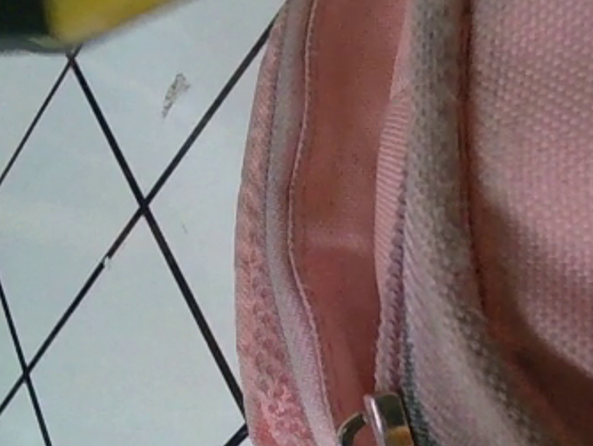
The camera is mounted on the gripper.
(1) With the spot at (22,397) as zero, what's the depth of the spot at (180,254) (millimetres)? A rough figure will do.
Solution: -55 mm.
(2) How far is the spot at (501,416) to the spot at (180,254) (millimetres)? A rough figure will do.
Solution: 194 mm.
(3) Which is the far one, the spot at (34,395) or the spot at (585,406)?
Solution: The spot at (34,395).
